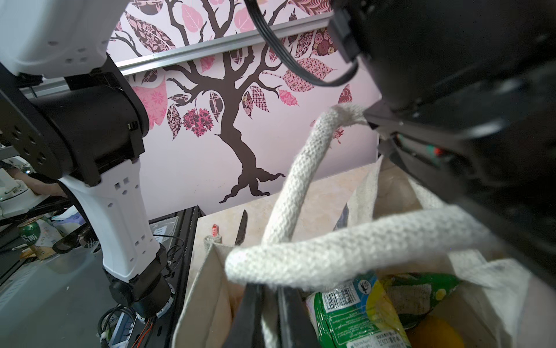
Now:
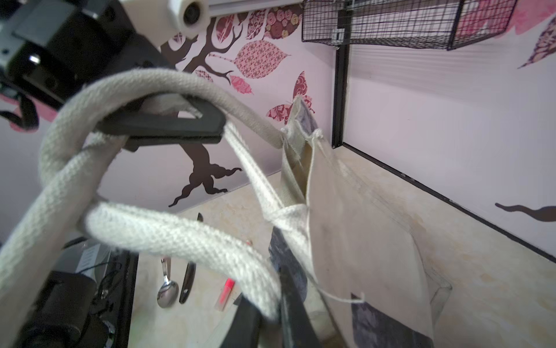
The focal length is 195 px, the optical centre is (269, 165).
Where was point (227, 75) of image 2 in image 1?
[276, 89]
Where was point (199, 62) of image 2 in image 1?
[253, 79]
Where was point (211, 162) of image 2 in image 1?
[257, 166]
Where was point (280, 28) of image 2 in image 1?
[327, 45]
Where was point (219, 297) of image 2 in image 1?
hidden
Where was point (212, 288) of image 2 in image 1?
hidden
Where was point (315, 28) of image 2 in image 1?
hidden
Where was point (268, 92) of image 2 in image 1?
[313, 104]
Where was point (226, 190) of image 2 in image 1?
[268, 194]
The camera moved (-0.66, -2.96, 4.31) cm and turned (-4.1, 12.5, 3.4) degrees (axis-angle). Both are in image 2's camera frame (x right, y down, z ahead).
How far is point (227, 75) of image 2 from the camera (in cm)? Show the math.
Match in image 1: (276, 89)
Lens distortion: small, but non-square pixels can throw off triangulation
Depth by eye ≈ 52.8 cm
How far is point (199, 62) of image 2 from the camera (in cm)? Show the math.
Match in image 1: (253, 79)
Lens distortion: small, but non-square pixels can throw off triangulation
Depth by eye ≈ 48.9 cm
